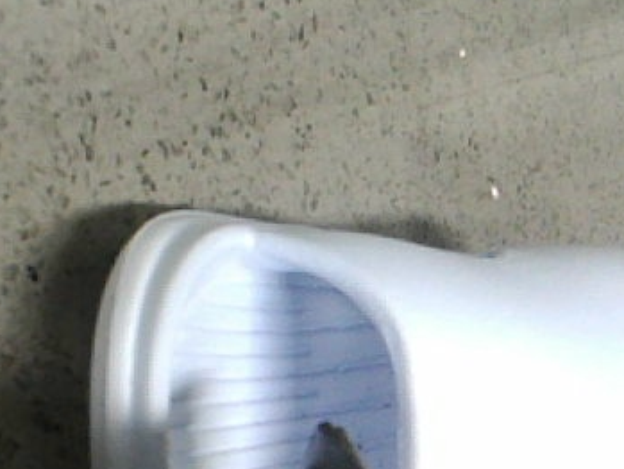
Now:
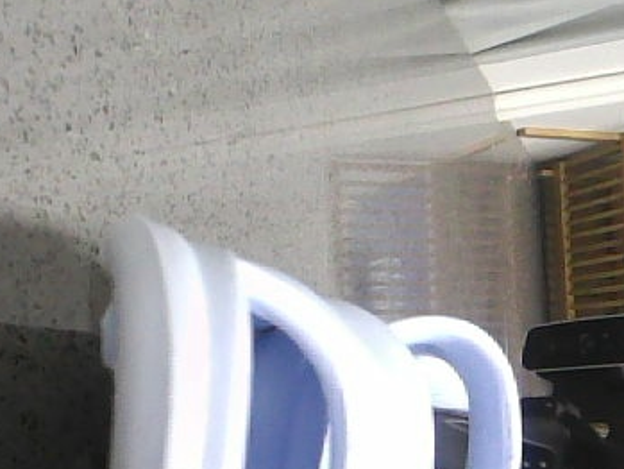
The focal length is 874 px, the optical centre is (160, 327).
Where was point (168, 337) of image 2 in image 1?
moved
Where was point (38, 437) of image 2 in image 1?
hidden
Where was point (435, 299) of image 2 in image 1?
out of view
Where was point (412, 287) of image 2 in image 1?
out of view
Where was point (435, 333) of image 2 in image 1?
out of view
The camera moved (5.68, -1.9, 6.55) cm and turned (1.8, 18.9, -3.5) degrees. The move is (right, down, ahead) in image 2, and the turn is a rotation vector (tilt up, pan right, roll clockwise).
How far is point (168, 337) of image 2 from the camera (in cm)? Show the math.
In image 1: it moved, so can't triangulate
Depth by eye ≈ 10.5 cm
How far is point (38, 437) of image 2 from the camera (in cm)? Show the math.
In image 1: hidden, so can't triangulate
Depth by eye ≈ 23.2 cm
